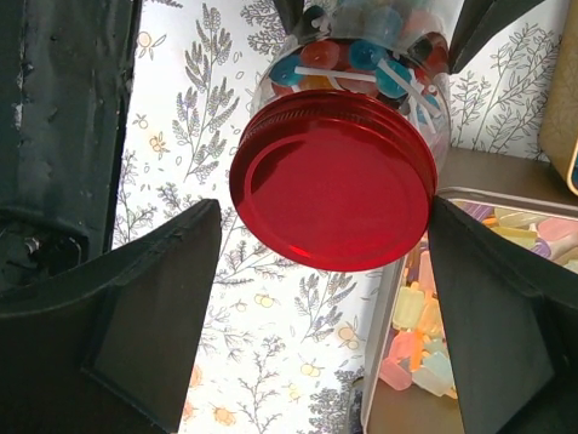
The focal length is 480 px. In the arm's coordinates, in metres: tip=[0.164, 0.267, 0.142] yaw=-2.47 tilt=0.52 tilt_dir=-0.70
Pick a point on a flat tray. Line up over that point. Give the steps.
Flat tray: pixel (473, 186)
Where the gripper would land: (323, 209)
Gap right in the image ≈ 0.061 m
Gap up in the image ≈ -0.027 m, ignoring height (the point only appears above the landing spot because of the viewpoint)
Image right, in the arm's axes = (cos(yaw), sin(yaw)) = (cos(-2.47), sin(-2.47)) = (-0.783, -0.622)
Image up, in the arm's axes = (-sin(yaw), cos(yaw)) = (0.622, -0.783)
Move = gap right · image right + gap up · image up = 0.061 · (-0.783, -0.622) + (-0.027) · (0.622, -0.783) = (-0.065, -0.017) m
Target = tip + move = (0.164, 0.267) + (-0.065, -0.017) = (0.099, 0.250) m
Distance to move = √((-0.065)² + (-0.017)²) = 0.067 m
Already lined up (within 0.02 m)? 0.067 ≥ 0.02, so no
